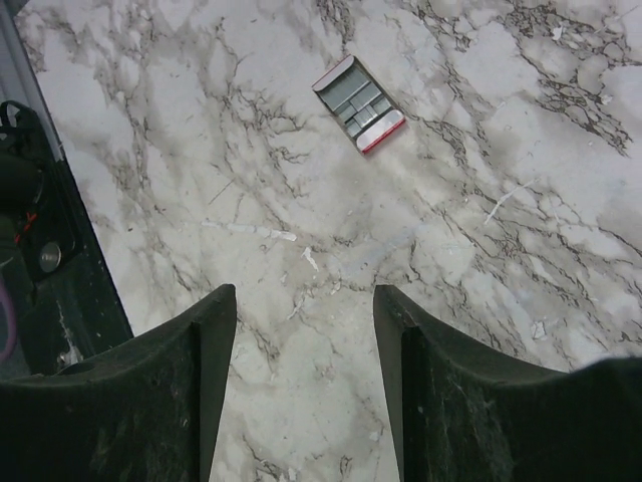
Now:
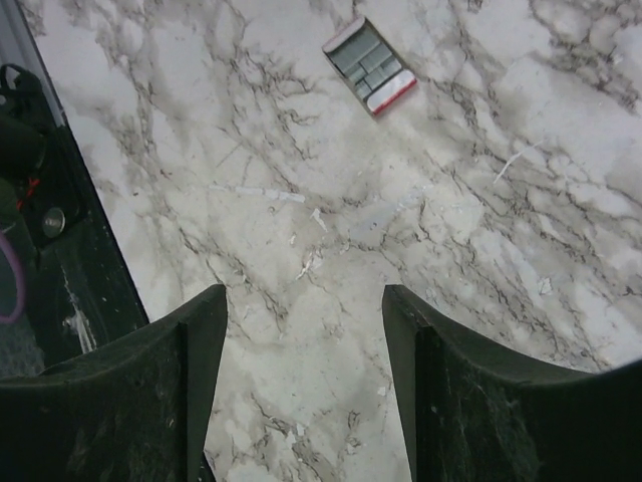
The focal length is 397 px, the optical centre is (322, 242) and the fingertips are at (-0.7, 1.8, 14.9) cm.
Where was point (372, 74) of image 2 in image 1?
[361, 112]
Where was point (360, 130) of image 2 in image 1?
[350, 168]
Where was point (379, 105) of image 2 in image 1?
[369, 144]
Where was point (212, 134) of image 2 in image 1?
[205, 170]
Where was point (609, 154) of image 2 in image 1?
[600, 195]
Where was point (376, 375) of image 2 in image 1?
[368, 419]
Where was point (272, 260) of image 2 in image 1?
[263, 299]
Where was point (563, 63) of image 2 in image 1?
[551, 103]
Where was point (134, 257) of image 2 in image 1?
[129, 293]
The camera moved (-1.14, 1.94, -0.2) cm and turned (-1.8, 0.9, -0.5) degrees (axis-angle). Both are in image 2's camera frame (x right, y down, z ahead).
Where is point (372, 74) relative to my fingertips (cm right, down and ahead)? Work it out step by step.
In image 1: (361, 112)
Lens distortion: small
Without the rotation = (361, 112) rotated by (1.8, -0.9, 0.5) degrees = (356, 99)
Disparity in y = 99 - 74 = 25 px
Pixels from centre = 99 - 242 = -143 px
Depth = (focal length * move down - pixels from centre * move ahead) / disparity = (397 * 1.94 - (-143) * (-0.2)) / 25 = (770.18 - 28.6) / 25 = 741.58 / 25 = 29.7 cm
Right of the camera = (x - centre x) * depth / focal length = (372 - 322) * 29.7 / 397 = 3.7 cm
Down from the camera = (y - centre y) * depth / focal length = (74 - 242) * 29.7 / 397 = -12.6 cm
From the fingertips = (right, down, depth) - fingertips = (3.7, -12.6, 29.7) - (-0.7, 1.8, 14.9) = (4.4, -14.4, 14.8) cm
Would closing now pinch that exact spot? no
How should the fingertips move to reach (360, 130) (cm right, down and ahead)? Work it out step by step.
In image 1: (350, 168)
Lens distortion: small
Without the rotation = (350, 168) rotated by (1.8, -0.9, 0.5) degrees = (345, 155)
Disparity in y = 155 - 130 = 25 px
Pixels from centre = 155 - 242 = -87 px
Depth = (focal length * move down - pixels from centre * move ahead) / disparity = (397 * 1.94 - (-87) * (-0.2)) / 25 = (770.18 - 17.4) / 25 = 752.78 / 25 = 30.1 cm
Right of the camera = (x - centre x) * depth / focal length = (360 - 322) * 30.1 / 397 = 2.9 cm
Down from the camera = (y - centre y) * depth / focal length = (130 - 242) * 30.1 / 397 = -8.5 cm
From the fingertips = (right, down, depth) - fingertips = (2.9, -8.5, 30.1) - (-0.7, 1.8, 14.9) = (3.6, -10.3, 15.2) cm
Would closing now pinch that exact spot? no
